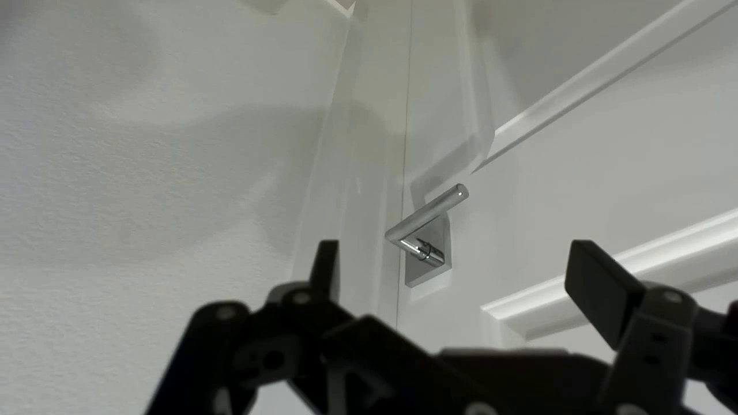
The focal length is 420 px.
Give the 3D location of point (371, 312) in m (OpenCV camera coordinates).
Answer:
(-0.001, 0.119, 0.487)

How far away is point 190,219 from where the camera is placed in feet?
1.820

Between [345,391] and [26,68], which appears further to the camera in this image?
[26,68]

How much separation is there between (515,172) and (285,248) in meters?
0.342

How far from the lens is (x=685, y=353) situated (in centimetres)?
8.7

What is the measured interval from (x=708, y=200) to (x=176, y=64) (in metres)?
0.677

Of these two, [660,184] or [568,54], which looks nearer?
[660,184]

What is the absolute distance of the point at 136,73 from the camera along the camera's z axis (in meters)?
0.596

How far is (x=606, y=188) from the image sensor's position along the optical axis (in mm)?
382

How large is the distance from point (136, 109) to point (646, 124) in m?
0.601

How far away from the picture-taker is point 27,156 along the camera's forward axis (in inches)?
18.36

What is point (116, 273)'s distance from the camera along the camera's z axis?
0.472m

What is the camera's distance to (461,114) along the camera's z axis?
1.969 feet

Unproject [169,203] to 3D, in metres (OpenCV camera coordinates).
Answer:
(-0.263, -0.008, 0.547)

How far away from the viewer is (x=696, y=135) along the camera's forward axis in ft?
1.123

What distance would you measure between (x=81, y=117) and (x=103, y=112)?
0.028m

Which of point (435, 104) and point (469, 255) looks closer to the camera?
point (469, 255)
